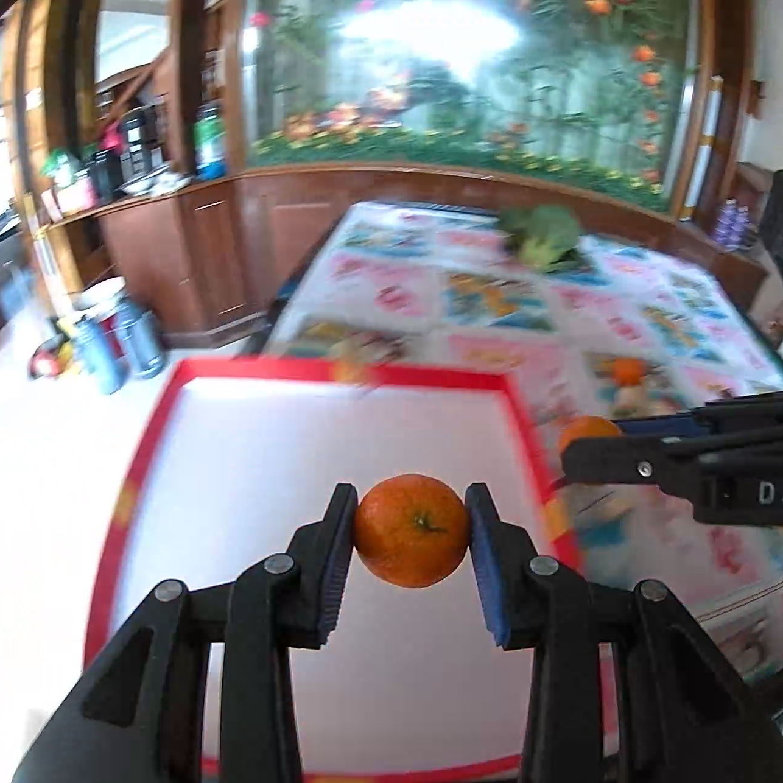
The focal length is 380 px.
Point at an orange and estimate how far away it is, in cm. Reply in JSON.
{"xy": [411, 534], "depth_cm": 9.9}
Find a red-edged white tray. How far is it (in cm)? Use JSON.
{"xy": [411, 696], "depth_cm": 14.0}
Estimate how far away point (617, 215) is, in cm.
117.1
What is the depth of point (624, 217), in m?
1.17
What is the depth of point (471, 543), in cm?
10.3
